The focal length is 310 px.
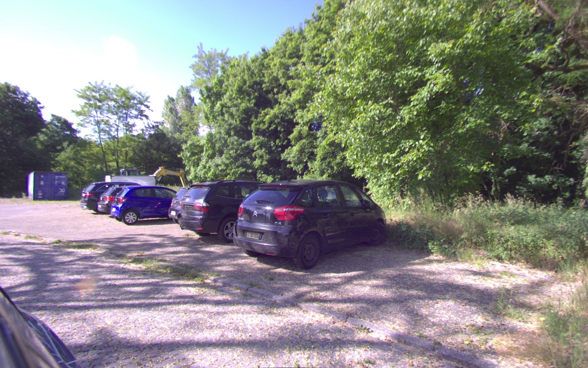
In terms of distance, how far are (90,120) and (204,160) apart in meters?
24.7

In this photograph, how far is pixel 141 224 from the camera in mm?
11935

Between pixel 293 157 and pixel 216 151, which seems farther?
pixel 216 151

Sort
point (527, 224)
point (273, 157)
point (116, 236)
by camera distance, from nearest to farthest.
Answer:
point (527, 224) < point (116, 236) < point (273, 157)

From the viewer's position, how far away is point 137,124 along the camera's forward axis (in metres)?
46.8

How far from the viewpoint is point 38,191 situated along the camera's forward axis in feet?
90.1

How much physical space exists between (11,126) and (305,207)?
166 feet

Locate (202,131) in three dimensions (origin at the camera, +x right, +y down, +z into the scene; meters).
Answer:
(-11.45, -6.62, 40.15)

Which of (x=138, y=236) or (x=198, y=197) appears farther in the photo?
(x=138, y=236)

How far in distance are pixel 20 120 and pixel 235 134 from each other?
109ft

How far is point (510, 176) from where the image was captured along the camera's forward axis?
2082 cm

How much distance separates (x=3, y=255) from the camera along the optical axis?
6584mm

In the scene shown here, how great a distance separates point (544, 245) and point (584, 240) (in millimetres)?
618

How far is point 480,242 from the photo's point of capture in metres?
6.94

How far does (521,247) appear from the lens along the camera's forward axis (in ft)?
19.7

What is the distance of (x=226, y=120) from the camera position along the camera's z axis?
2896 cm

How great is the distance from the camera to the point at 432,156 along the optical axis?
12696mm

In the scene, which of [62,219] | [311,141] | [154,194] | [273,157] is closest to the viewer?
[154,194]

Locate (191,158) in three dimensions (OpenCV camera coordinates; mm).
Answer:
(-11810, -2933, 36944)

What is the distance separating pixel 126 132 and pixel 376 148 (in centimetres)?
4040

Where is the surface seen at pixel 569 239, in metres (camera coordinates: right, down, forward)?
(5.02, 0.98, 5.47)

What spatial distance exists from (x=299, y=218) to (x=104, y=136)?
46.7m

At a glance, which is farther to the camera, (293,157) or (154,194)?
(293,157)
